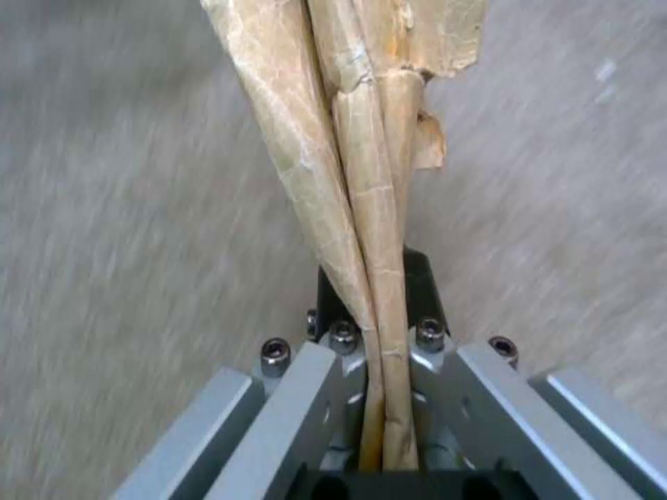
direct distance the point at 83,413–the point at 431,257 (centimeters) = 16.6
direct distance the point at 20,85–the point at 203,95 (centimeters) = 11.4
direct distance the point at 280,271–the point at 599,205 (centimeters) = 18.4
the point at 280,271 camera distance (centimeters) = 16.9
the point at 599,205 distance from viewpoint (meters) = 0.195
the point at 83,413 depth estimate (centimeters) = 14.0
